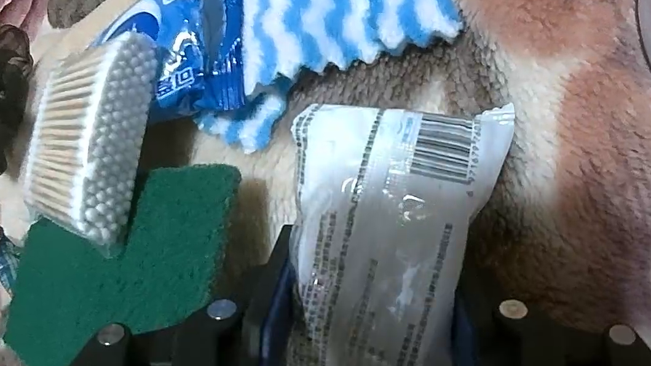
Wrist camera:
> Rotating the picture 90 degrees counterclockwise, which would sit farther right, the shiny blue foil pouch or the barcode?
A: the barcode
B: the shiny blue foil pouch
A
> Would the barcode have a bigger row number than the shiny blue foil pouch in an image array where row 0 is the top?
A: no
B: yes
B
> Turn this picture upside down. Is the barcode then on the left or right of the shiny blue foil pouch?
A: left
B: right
A
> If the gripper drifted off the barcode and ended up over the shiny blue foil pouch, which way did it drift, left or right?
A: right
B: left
B
